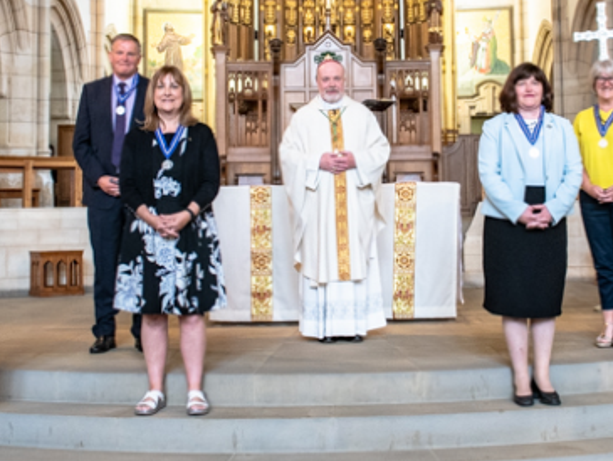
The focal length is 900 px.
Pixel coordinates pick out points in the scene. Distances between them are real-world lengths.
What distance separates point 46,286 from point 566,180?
552 centimetres

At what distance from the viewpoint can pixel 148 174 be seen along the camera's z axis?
3597 millimetres

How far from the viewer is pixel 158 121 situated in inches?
145

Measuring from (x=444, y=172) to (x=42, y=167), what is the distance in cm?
529

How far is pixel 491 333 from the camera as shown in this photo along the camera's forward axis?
16.2ft

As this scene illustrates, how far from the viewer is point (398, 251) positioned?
5.46 metres

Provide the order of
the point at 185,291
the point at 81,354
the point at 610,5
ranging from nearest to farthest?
the point at 185,291 → the point at 81,354 → the point at 610,5

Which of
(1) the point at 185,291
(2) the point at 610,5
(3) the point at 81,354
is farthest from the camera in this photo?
(2) the point at 610,5

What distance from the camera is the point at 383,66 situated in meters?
11.2

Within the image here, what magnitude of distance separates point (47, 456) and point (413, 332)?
2.24 m

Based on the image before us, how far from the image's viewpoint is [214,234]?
3.64 meters

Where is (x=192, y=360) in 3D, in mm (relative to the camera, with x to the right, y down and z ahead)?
(-449, 516, 3618)

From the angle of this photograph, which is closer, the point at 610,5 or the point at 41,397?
the point at 41,397

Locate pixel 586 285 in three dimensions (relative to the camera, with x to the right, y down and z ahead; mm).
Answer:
(2560, 498, 8110)

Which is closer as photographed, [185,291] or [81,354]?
[185,291]

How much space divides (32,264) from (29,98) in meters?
4.68

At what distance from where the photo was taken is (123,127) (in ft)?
14.4

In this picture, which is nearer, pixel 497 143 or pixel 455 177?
pixel 497 143

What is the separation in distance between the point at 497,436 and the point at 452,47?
47.8 feet

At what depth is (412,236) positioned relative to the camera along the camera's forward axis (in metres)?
5.43

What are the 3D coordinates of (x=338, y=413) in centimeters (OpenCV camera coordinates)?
(13, 72, 358)

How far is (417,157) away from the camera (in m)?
10.5

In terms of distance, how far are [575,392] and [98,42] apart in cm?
1243
